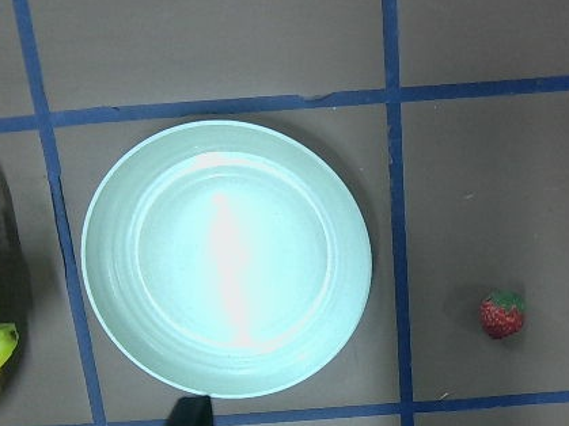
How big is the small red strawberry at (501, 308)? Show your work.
Real size ≈ 3.4 cm
Edge pixels: (501, 291), (501, 338)
Apparent size = 338 - 291 = 47 px
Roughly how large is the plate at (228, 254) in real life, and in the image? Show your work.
Real size ≈ 19.6 cm
Edge pixels: (82, 259), (370, 259)
Apparent size = 370 - 82 = 288 px
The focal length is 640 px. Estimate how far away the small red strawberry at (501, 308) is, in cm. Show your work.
Distance = focal length · real size / apparent size = 640 · 3.4 / 47 = 46.3 cm
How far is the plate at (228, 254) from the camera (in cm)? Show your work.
Distance = focal length · real size / apparent size = 640 · 19.6 / 288 = 43.6 cm
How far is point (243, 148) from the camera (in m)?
0.425
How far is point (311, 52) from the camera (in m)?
0.422
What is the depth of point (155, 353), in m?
0.458
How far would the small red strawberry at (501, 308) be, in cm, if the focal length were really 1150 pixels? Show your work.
Distance = focal length · real size / apparent size = 1150 · 3.4 / 47 = 83.2 cm
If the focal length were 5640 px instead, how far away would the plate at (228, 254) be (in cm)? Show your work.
Distance = focal length · real size / apparent size = 5640 · 19.6 / 288 = 383.8 cm
